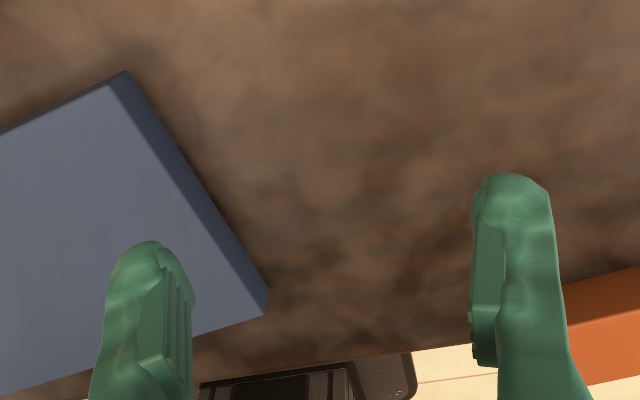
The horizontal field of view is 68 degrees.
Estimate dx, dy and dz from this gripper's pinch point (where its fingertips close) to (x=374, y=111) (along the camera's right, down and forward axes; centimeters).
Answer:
(2.8, -5.7, 12.9)

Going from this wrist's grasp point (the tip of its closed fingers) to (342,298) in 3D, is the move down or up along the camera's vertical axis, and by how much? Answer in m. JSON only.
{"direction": "down", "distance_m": 0.056}

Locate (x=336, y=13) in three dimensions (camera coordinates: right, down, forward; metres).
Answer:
(0.008, -0.089, 0.227)

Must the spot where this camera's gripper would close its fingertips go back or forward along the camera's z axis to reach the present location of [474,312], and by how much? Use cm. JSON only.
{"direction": "back", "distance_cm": 4.0}

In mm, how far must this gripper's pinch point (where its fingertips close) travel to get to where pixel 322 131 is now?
144

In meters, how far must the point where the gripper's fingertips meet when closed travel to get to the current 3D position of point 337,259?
0.184

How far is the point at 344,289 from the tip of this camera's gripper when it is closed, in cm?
20.2

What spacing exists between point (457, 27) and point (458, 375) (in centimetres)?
99.0

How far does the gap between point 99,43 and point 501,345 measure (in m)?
0.235

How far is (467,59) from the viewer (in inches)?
9.31

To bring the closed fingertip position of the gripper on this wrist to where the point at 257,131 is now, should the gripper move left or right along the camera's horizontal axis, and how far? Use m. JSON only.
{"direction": "left", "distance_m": 0.035}

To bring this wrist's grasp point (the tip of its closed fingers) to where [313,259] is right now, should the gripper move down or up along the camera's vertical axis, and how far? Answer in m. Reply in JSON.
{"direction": "down", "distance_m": 0.027}

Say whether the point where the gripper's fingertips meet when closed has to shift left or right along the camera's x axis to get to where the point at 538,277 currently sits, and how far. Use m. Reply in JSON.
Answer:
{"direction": "right", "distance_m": 0.039}

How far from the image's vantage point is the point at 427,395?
43.41 inches

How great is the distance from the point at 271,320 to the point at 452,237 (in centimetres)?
13.7

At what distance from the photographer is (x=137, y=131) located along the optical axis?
0.234m

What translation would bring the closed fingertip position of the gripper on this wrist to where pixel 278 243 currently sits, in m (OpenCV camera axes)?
(-0.027, 0.016, 0.177)

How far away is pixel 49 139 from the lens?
23.7 centimetres

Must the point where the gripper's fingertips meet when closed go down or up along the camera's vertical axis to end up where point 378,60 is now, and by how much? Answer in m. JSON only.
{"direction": "up", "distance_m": 0.080}

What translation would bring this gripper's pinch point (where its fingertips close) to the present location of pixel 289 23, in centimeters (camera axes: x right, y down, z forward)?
(-1.6, -9.6, 10.7)
